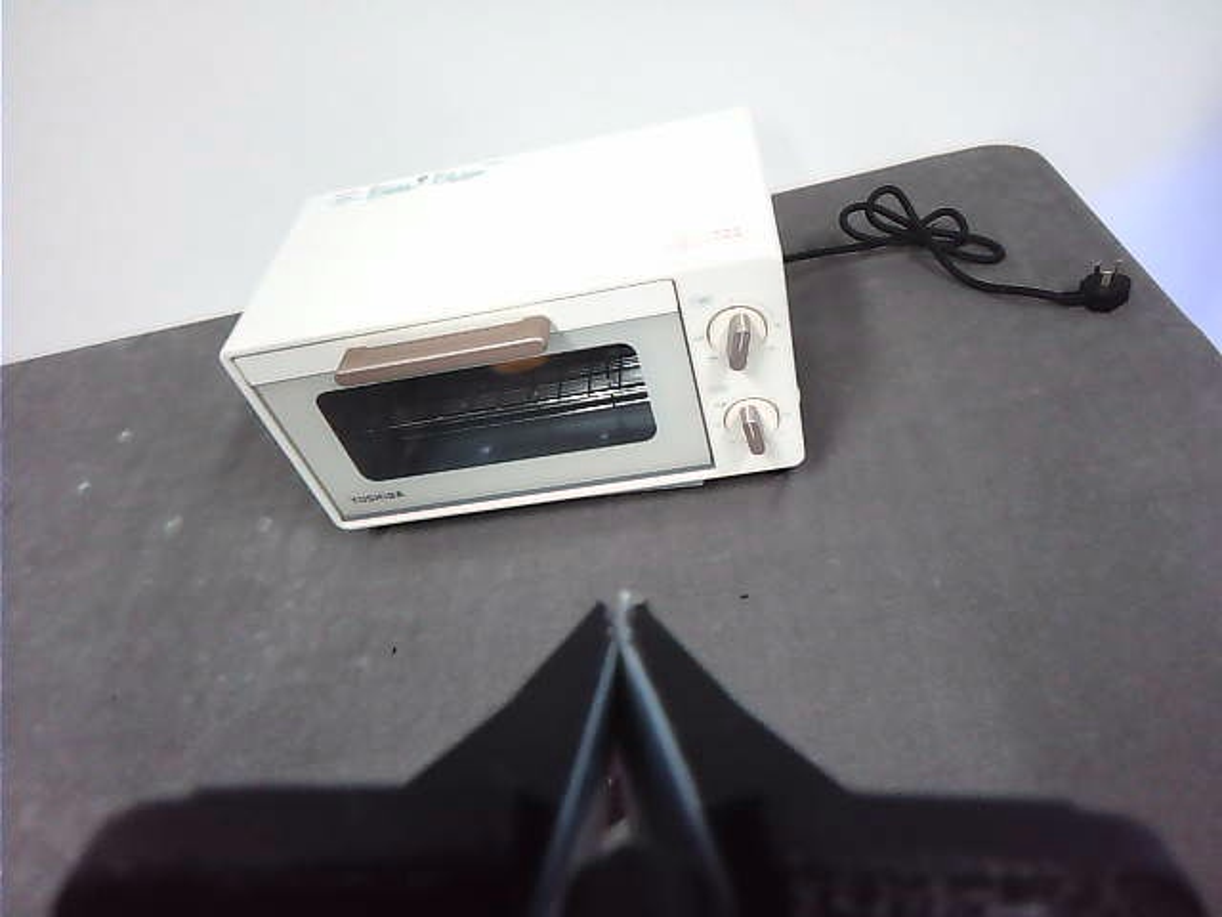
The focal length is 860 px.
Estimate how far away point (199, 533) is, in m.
0.731
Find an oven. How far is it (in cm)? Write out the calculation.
Pixel: (518, 325)
Edge pixels: (235, 381), (784, 284)
Size in the image = sqrt((784 - 235)**2 + (381 - 284)**2) = 558 px
True size ~ 35.6 cm
Distance = focal length * true size / size in the image = 860 * 35.6 / 558 = 54.9 cm
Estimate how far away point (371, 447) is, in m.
0.611
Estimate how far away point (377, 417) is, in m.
0.590
